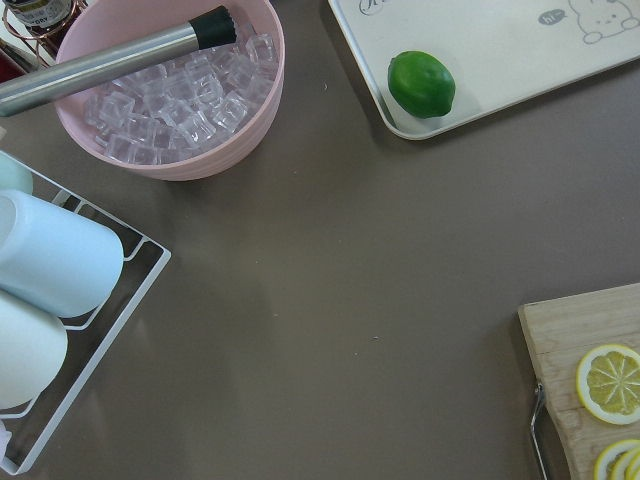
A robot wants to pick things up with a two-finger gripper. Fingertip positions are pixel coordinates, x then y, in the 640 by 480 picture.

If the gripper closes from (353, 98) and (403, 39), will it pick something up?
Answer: No

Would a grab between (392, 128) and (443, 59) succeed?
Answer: Yes

